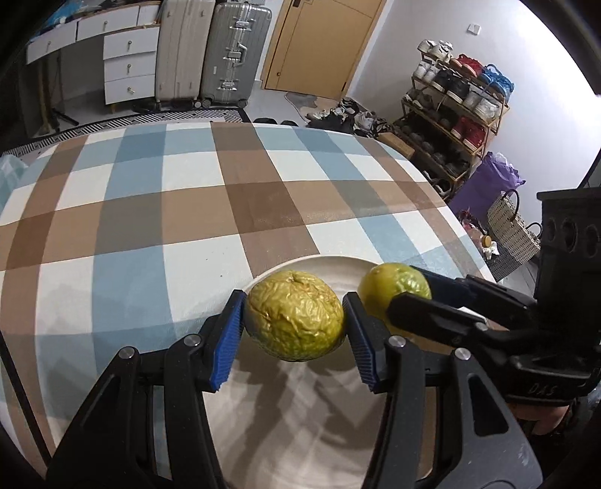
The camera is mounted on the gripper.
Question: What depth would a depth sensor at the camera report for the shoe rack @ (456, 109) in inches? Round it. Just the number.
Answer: 41

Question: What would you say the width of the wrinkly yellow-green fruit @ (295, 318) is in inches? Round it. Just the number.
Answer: 2

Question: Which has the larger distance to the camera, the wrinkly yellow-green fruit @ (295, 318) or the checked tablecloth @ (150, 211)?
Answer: checked tablecloth

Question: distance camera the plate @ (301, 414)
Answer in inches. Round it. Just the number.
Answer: 4

